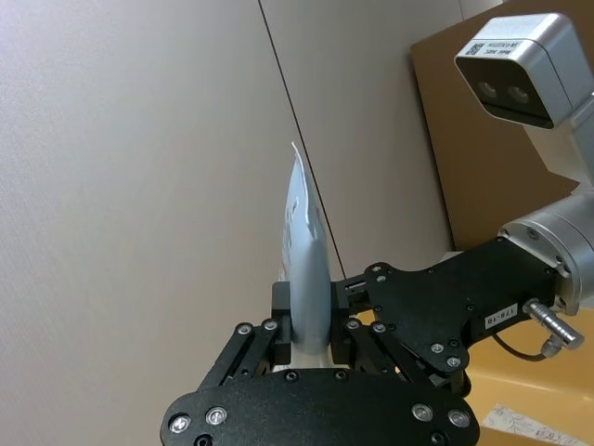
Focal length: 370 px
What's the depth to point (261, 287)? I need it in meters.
0.486 m
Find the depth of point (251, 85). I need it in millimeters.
496 mm
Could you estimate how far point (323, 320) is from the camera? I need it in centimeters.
15.7 cm
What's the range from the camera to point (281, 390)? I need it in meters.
0.120 m
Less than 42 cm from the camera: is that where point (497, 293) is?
yes
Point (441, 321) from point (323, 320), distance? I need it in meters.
0.072 m
